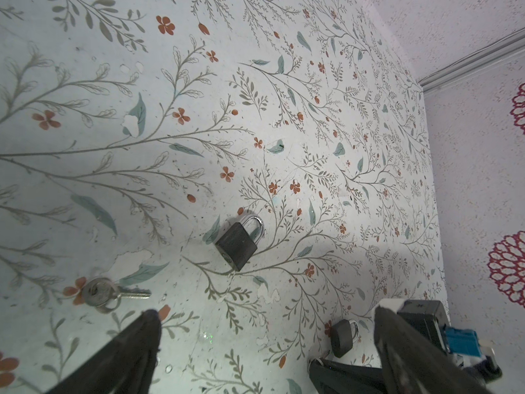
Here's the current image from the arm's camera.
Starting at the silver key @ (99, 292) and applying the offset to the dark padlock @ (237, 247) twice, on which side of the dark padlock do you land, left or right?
Right

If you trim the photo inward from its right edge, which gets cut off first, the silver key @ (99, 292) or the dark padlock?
The dark padlock

